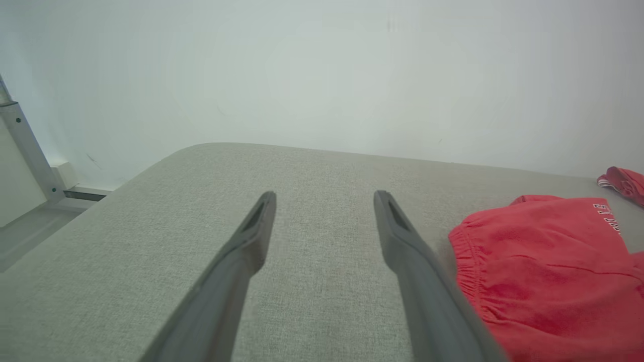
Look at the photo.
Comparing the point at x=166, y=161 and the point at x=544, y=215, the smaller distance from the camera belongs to the point at x=544, y=215.
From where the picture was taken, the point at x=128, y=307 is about 19.7 cm away.
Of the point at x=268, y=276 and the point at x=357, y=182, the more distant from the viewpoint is the point at x=357, y=182.
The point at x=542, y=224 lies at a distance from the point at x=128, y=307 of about 38.8 cm.
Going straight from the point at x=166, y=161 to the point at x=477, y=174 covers 56.6 cm.
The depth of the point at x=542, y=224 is 23.4 cm.
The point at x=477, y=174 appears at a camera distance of 44.0 cm.
